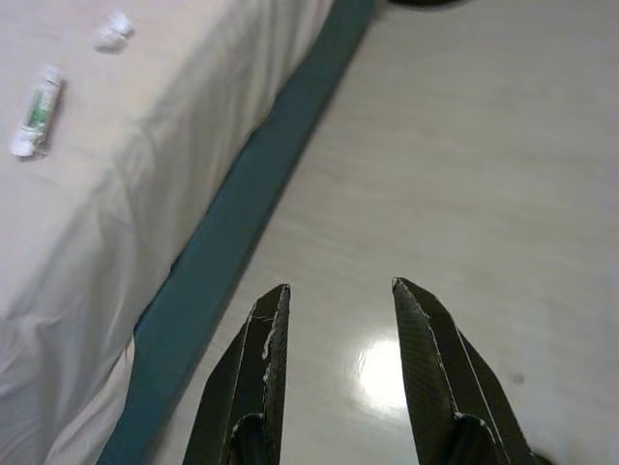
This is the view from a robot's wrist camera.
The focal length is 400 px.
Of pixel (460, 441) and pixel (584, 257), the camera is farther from pixel (584, 257).
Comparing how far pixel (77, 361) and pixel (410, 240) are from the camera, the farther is pixel (410, 240).
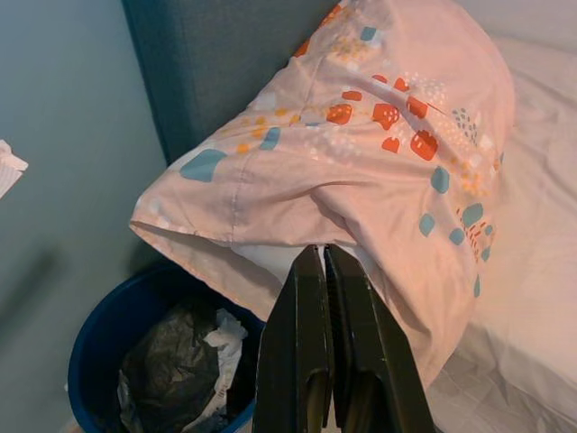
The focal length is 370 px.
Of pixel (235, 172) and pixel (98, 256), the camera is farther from pixel (98, 256).
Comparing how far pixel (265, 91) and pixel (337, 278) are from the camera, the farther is pixel (265, 91).
